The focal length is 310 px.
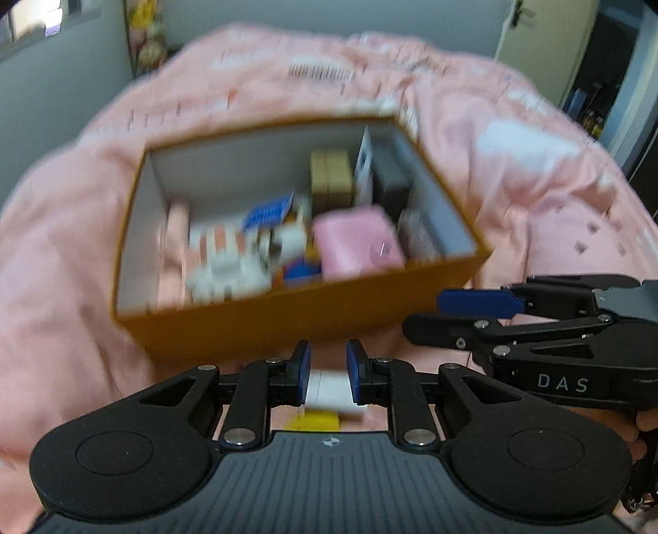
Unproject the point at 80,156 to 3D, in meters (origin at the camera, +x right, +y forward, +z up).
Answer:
(-0.340, 0.290, 0.162)

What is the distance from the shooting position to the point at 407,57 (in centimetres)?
81.7

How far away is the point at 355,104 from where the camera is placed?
0.46m

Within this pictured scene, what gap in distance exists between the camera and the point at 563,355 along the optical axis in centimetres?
8.8

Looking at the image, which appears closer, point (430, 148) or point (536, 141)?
point (536, 141)

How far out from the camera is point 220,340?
222 mm

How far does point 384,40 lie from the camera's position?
1.01 meters

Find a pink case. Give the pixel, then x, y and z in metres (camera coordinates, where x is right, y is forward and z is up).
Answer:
(356, 242), at (0.024, 0.286, 0.031)

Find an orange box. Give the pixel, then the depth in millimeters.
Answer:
(313, 316), 224 millimeters

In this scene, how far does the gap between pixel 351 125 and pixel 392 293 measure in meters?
0.22

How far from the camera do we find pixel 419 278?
0.697 ft

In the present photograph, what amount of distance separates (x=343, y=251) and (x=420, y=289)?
0.08 metres

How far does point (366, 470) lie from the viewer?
0.165 ft

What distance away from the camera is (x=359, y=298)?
215 mm

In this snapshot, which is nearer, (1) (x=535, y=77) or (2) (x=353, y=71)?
(2) (x=353, y=71)

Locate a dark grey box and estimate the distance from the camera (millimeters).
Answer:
(391, 181), 314 millimeters

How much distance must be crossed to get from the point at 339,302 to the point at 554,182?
31.5 centimetres

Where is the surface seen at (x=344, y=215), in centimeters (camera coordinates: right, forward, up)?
(1.3, 30.2, 6.0)

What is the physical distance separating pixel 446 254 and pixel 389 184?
0.10 m

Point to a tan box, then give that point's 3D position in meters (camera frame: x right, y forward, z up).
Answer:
[331, 181], at (0.001, 0.312, 0.099)

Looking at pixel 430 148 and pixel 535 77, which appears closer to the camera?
pixel 430 148
